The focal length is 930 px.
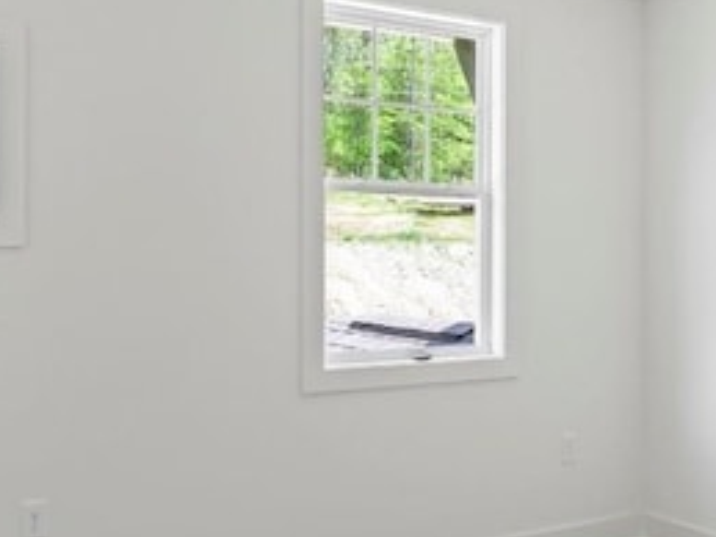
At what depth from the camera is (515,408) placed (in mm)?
4020

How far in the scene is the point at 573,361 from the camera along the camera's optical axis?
418cm

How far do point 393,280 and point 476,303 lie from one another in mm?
427

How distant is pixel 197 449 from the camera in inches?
132

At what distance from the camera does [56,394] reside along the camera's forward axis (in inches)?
123

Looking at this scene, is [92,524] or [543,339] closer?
[92,524]

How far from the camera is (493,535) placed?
394 centimetres

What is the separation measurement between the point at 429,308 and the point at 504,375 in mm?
432

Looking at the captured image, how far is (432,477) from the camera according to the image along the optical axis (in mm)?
3813

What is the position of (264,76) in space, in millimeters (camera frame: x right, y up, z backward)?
(-339, 709, -3469)

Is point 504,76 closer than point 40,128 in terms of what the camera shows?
No

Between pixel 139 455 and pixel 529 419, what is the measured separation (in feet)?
5.58

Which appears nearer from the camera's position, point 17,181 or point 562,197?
point 17,181

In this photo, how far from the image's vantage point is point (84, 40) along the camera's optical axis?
124 inches

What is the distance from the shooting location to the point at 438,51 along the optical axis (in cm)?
397

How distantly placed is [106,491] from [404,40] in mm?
2103

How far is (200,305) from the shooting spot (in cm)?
335

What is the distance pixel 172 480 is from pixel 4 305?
0.82 metres

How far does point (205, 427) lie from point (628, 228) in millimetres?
2217

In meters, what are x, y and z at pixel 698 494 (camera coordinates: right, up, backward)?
(1.52, -1.01, -4.05)

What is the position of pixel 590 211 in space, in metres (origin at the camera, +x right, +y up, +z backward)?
(1.08, 0.26, -4.23)
